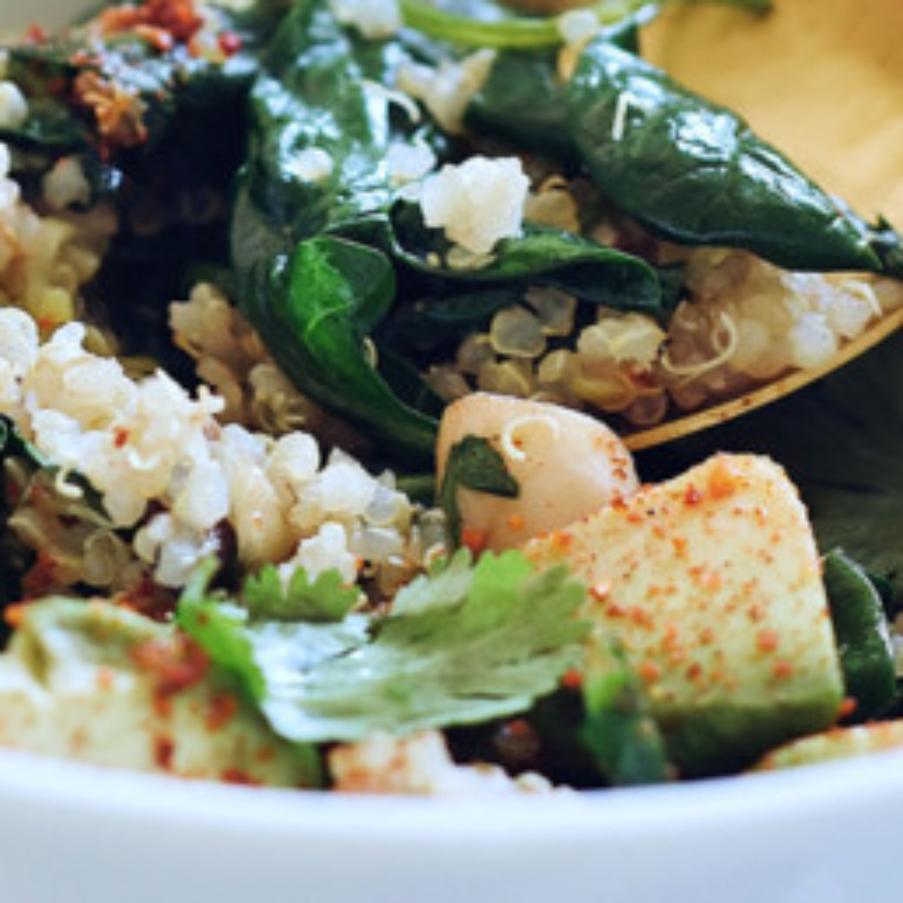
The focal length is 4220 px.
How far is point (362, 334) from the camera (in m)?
0.261
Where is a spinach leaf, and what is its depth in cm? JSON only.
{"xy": [327, 218], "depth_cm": 26.3}
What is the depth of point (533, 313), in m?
0.262
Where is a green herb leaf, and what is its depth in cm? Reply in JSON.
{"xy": [404, 652], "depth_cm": 22.9}
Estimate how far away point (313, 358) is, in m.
0.259
